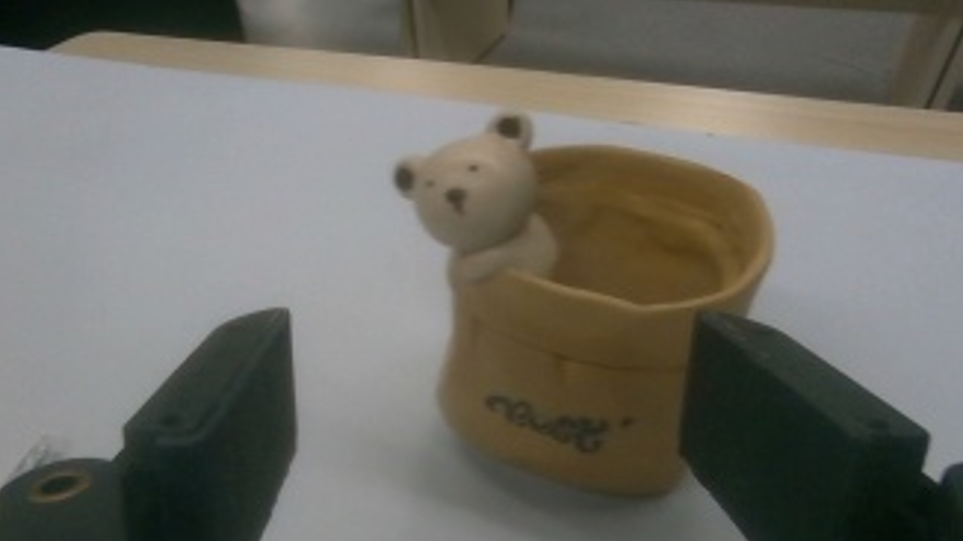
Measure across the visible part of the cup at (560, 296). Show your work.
Physical size ≈ 9.4 cm
Edges: (515, 461), (602, 145)
Size in the image = √((602 - 515)² + (461 - 145)²) = 328 px
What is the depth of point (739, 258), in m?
0.164
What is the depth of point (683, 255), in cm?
18.8
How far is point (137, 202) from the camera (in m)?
0.338
